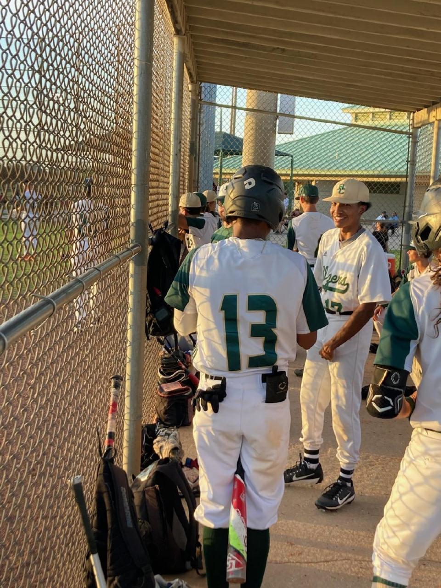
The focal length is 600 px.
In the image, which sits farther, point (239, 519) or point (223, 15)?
point (223, 15)

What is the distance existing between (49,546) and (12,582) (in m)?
0.58

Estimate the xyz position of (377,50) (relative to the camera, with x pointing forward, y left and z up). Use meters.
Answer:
(7.01, -1.84, 2.86)

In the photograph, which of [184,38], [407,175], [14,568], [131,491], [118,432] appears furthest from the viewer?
[407,175]

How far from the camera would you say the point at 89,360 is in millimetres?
2951

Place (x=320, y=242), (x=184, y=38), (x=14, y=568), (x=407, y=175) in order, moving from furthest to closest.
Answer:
(x=407, y=175), (x=184, y=38), (x=320, y=242), (x=14, y=568)

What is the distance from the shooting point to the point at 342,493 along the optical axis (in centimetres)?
424

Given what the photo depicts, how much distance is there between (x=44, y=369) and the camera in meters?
2.27

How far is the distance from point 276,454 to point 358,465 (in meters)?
2.40

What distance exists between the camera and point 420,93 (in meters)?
8.95

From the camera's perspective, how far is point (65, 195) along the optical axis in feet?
7.22

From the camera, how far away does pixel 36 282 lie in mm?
1982

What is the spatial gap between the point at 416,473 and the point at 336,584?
1.29m

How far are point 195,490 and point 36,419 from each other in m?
2.06

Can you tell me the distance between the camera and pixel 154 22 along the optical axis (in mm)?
3482

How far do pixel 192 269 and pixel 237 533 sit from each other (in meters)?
1.22

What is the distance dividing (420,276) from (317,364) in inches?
81.7

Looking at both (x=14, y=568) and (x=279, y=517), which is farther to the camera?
(x=279, y=517)

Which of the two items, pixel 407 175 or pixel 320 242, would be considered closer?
pixel 320 242

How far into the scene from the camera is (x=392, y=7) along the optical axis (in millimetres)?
5480

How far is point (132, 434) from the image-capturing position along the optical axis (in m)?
3.62

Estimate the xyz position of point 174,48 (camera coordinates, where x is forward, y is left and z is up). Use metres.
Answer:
(6.20, 0.48, 2.55)

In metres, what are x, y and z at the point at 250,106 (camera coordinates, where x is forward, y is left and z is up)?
(11.62, -0.59, 3.64)
